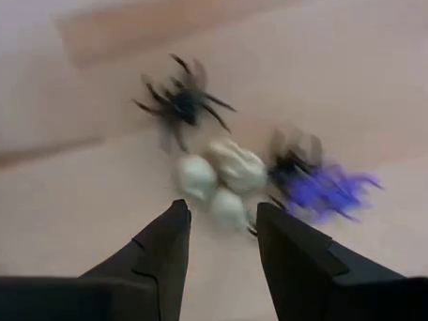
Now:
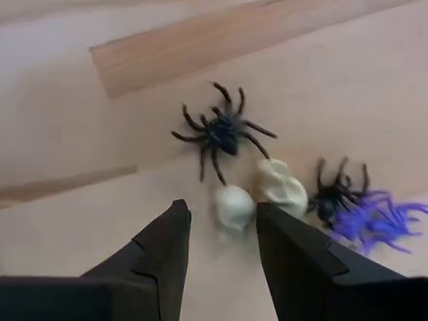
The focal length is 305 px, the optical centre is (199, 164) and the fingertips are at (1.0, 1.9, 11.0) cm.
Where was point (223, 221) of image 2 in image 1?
[184, 188]
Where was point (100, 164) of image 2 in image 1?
[68, 133]
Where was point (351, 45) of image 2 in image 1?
[302, 25]
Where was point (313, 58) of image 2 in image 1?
[269, 37]
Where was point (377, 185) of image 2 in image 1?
[329, 158]
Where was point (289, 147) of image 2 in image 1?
[246, 119]
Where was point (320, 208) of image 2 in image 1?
[277, 179]
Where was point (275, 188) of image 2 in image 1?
[235, 160]
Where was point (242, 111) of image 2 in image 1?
[202, 84]
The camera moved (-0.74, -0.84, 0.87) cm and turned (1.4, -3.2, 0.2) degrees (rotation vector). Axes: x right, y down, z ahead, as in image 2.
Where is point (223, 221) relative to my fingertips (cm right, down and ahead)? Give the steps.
In image 1: (184, 188)
Lens distortion: small
Corrected for the turn = (184, 188) rotated by (-1.4, 3.2, -0.2) degrees = (201, 196)
Shift in y = 196 − 221 = -25 px
Pixels from centre = 196 − 164 = 32 px
Depth = (focal length × move down − pixels from centre × move ahead) / shift = (305 × (-0.84) − 32 × 0.87) / (-25) = (-256.2 − 27.84) / (-25) = -284.04 / (-25) = 11.4 cm
Right of the camera = (x − centre x) × depth / focal length = (223 − 199) × 11.4 / 305 = 0.9 cm
Down from the camera = (y − centre y) × depth / focal length = (221 − 164) × 11.4 / 305 = 2.1 cm
Offset = (right, down, depth) − fingertips = (0.9, 2.1, 11.4) − (1.0, 1.9, 11.0) = (-0.1, 0.2, 0.4) cm
Would the fingertips close on that exact spot? yes
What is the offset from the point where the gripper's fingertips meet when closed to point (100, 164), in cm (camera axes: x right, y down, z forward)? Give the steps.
In image 1: (68, 133)
Lens distortion: small
Corrected for the turn = (68, 133) rotated by (-1.4, 3.2, -0.2) degrees = (88, 142)
Shift in y = 142 − 164 = -22 px
Pixels from centre = 142 − 164 = -22 px
Depth = (focal length × move down − pixels from centre × move ahead) / shift = (305 × (-0.84) − (-22) × 0.87) / (-22) = (-256.2 − (-19.14)) / (-22) = -237.06 / (-22) = 10.8 cm
Right of the camera = (x − centre x) × depth / focal length = (100 − 199) × 10.8 / 305 = -3.5 cm
Down from the camera = (y − centre y) × depth / focal length = (164 − 164) × 10.8 / 305 = 0.0 cm
Offset = (right, down, depth) − fingertips = (-3.5, 0.0, 10.8) − (1.0, 1.9, 11.0) = (-4.5, -1.9, -0.2) cm
Would the fingertips close on that exact spot? no
